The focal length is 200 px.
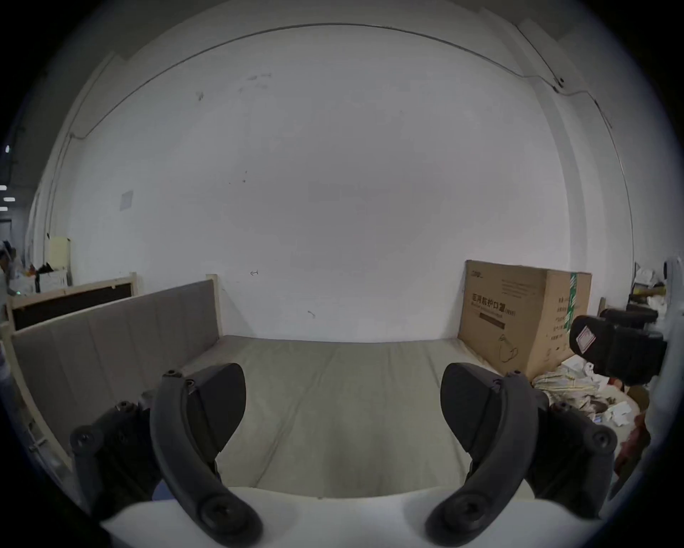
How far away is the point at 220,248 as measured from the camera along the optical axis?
3.495 feet

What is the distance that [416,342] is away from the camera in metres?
1.10

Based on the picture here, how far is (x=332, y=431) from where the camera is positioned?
0.47 metres

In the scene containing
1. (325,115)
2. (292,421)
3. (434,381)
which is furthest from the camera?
(325,115)

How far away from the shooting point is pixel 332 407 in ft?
1.91

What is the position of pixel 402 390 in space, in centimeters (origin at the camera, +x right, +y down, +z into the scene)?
(22.8, 43.6, 66.9)

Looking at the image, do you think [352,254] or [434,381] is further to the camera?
[352,254]

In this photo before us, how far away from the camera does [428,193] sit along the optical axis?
1.05 m

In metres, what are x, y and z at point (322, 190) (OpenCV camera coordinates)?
(-0.105, -0.460, 1.041)

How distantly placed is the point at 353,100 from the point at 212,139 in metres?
0.96

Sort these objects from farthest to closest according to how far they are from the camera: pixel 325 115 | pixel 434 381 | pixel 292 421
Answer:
1. pixel 325 115
2. pixel 434 381
3. pixel 292 421

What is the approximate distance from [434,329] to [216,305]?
4.386ft

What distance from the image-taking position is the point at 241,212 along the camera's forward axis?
41.15 inches

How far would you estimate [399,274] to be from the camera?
1098 mm

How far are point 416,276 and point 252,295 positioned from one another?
952 millimetres

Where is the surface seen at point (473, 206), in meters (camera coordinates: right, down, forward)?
(0.823, -0.434, 1.055)

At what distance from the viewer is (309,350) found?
997 mm

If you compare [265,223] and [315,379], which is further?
[265,223]

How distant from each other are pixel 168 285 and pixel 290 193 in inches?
42.46

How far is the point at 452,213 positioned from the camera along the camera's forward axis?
1.06 meters

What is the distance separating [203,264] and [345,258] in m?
0.88

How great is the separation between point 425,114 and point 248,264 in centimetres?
145.8

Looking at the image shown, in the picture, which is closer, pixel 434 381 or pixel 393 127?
pixel 434 381
